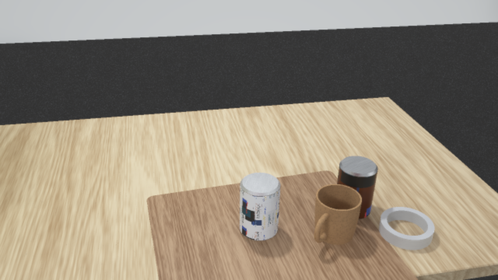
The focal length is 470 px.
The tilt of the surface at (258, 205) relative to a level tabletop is 90 degrees.
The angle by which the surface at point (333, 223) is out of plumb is 2 degrees.
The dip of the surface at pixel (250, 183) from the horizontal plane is 0 degrees.
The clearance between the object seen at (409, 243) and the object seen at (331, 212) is 4.8 cm.
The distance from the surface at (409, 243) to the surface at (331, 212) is 16.0 cm.
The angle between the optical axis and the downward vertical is 61 degrees.
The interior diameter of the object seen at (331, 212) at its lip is 7.7 cm.
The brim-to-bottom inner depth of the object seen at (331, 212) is 7.8 cm.
